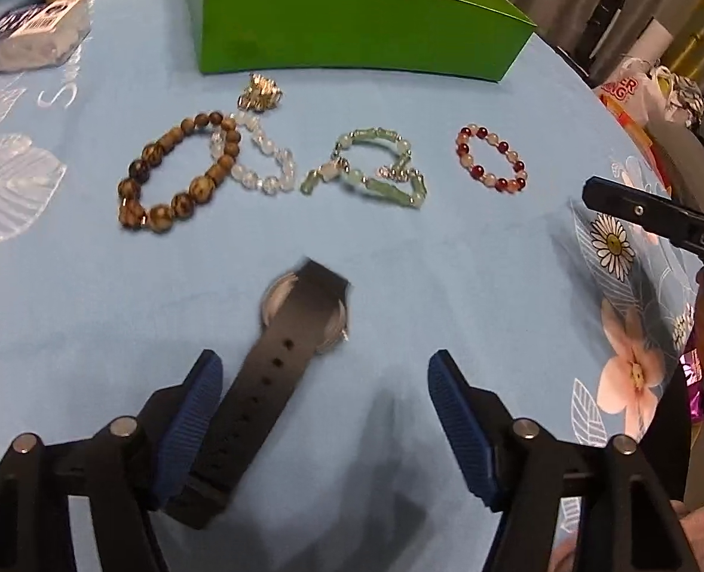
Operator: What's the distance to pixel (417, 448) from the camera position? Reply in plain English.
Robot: Seen from the camera, pixel (417, 448) lies at a depth of 0.14 metres.
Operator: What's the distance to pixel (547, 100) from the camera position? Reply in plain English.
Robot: Seen from the camera, pixel (547, 100) lies at a depth of 0.32 metres.
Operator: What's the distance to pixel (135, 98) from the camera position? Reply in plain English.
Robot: Seen from the camera, pixel (135, 98) lies at a depth of 0.17 metres.
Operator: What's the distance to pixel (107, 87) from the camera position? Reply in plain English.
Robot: Seen from the camera, pixel (107, 87) lies at a depth of 0.16 metres.
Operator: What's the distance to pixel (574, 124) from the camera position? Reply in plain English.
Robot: Seen from the camera, pixel (574, 124) lies at a depth of 0.32 metres.
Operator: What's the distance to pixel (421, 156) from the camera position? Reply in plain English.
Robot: Seen from the camera, pixel (421, 156) lies at a depth of 0.21 metres.
